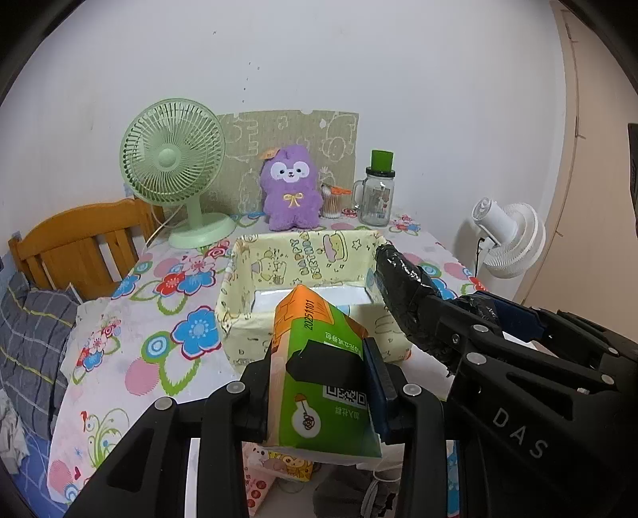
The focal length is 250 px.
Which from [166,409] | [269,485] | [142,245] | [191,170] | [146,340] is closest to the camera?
[166,409]

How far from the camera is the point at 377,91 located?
50.8 centimetres

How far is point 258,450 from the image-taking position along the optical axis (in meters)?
0.155

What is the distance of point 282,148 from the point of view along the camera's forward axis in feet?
1.825

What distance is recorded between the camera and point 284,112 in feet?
1.689

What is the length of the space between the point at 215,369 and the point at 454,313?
0.830 ft

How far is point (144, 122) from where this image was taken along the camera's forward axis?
0.923ft

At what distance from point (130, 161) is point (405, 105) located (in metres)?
0.691

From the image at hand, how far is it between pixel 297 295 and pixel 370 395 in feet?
0.169

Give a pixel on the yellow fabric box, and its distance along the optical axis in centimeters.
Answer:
[307,255], 33.1 centimeters

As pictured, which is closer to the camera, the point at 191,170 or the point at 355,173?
the point at 191,170

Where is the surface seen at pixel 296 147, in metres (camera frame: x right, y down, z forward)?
(-0.064, -0.333, 0.559)

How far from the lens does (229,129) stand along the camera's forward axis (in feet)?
1.677

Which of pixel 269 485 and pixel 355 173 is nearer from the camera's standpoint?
pixel 269 485

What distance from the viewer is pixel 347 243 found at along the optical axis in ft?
1.086

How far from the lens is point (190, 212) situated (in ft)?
1.634

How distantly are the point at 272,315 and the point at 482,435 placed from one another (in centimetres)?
16.7

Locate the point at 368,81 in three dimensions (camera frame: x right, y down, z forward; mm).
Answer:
(125, -526, 488)
